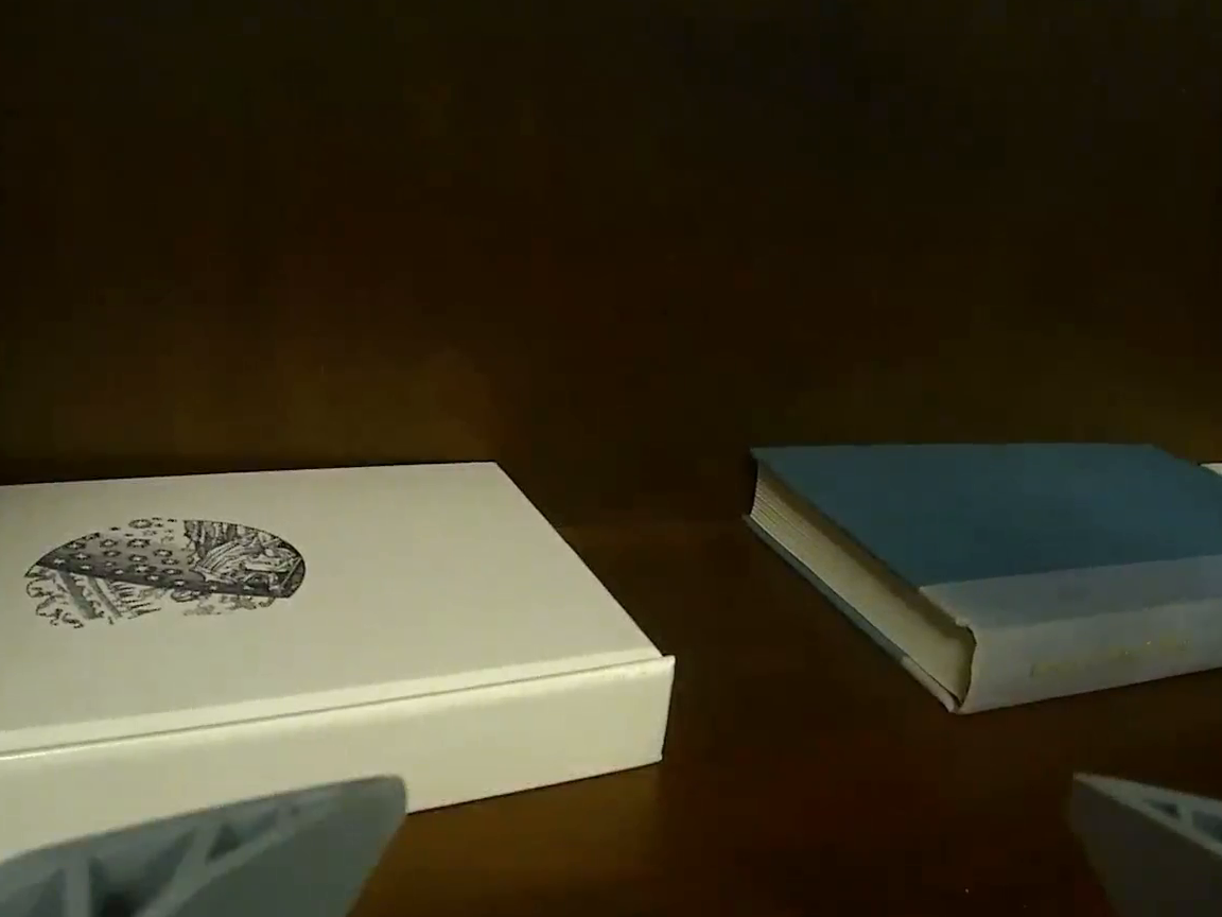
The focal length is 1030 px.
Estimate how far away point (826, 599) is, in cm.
38.9
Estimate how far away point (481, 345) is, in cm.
37.7
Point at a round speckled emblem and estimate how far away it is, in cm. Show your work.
Position in the image: (155, 564)
Endpoints: (26, 579), (301, 556)
Size in pixels = √((301 − 26)² + (579 − 556)²) = 276 px
True size ≈ 7.4 cm
Depth = focal length × true size / size in pixels = 1030 × 7.4 / 276 = 27.6 cm
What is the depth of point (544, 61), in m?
0.345
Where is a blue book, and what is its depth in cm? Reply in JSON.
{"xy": [1023, 571], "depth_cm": 35.6}
